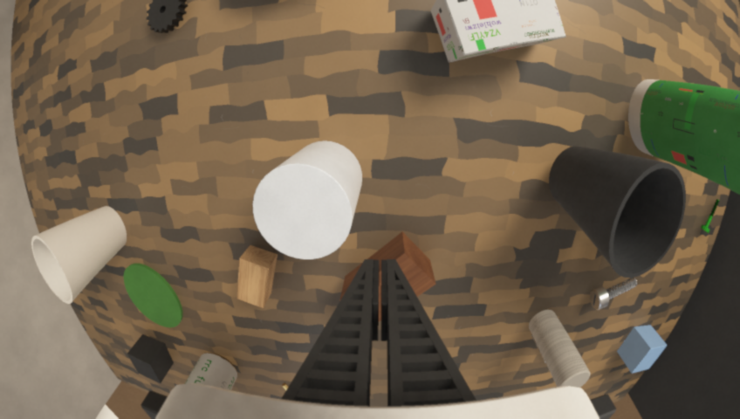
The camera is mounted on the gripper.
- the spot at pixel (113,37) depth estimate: 168 mm
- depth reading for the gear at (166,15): 157 mm
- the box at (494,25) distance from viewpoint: 130 mm
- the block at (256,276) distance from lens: 220 mm
